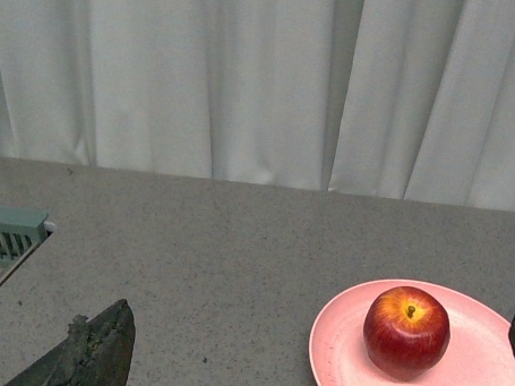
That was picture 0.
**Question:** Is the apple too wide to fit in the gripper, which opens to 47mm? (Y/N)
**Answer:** Y.

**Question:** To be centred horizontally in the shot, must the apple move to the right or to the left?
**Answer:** Left.

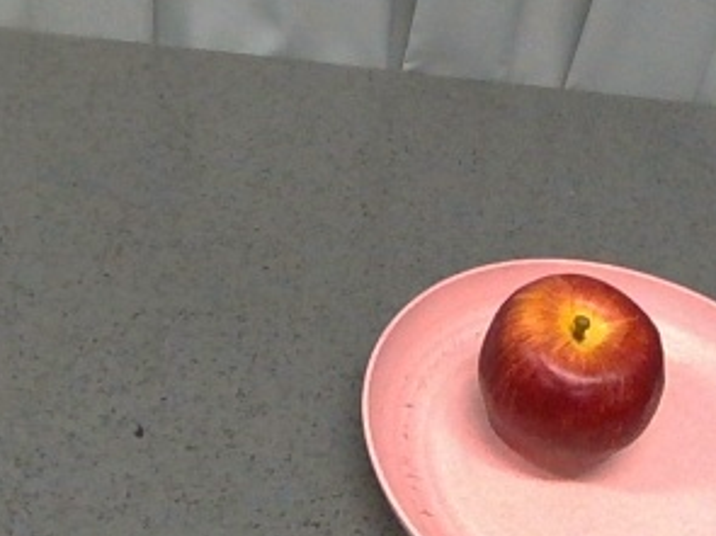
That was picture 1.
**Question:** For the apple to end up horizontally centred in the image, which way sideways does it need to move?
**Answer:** Left.

